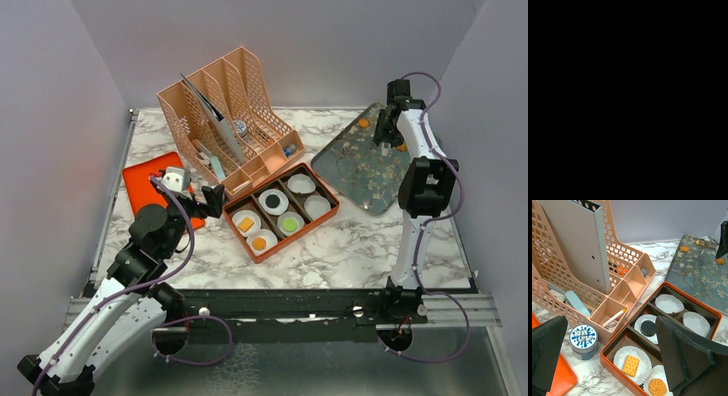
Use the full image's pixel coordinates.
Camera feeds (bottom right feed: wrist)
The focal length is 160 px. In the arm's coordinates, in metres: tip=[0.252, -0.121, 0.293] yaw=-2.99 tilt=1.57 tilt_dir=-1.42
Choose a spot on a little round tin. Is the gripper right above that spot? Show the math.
Little round tin: pixel (584, 338)
Spot straight below the gripper: (599, 386)
Offset right in the image ≈ -0.043 m
Offset up in the image ≈ 0.083 m
Image right, in the arm's axes = (cos(yaw), sin(yaw)) = (cos(-2.99), sin(-2.99)) = (-0.989, -0.151)
Image up, in the arm's axes = (-sin(yaw), cos(yaw)) = (0.151, -0.989)
Move = offset right × image right + offset up × image up = -0.043 × (-0.989, -0.151) + 0.083 × (0.151, -0.989) = (0.055, -0.076) m
Target = tip + move = (0.252, -0.121) + (0.055, -0.076) = (0.307, -0.197) m
Distance to move = √(0.055² + (-0.076)²) = 0.094 m
Lined up (within 0.02 m)? 0.094 ≥ 0.02, so no
